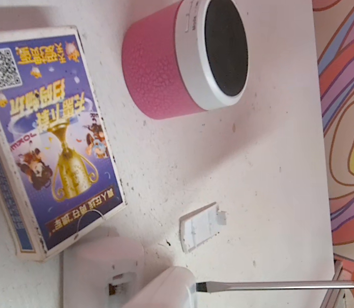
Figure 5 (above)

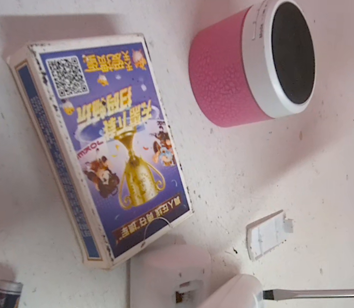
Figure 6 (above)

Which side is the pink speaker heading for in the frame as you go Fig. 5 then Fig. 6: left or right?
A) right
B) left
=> A
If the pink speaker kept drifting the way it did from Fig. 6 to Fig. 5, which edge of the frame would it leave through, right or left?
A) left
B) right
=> A
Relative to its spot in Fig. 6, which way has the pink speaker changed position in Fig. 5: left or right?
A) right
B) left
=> B
